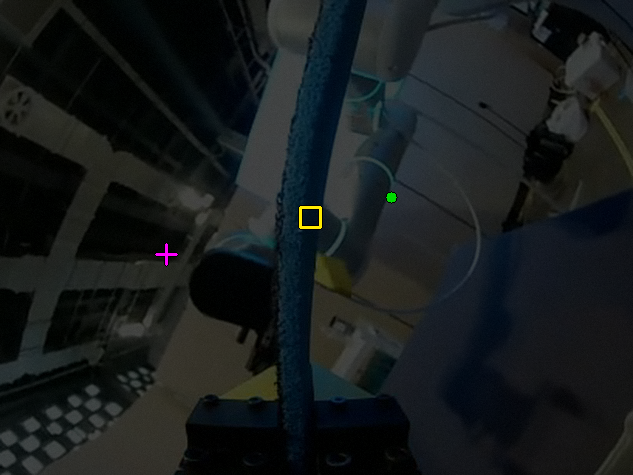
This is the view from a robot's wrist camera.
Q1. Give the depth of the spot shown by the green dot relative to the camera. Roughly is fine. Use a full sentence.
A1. The depth of the spot shown by the green dot is 2.1 m.

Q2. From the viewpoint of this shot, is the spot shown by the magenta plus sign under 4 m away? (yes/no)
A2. No.

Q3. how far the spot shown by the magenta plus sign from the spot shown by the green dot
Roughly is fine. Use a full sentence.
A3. The spot shown by the magenta plus sign and the spot shown by the green dot sit about 6.2 m from each other.

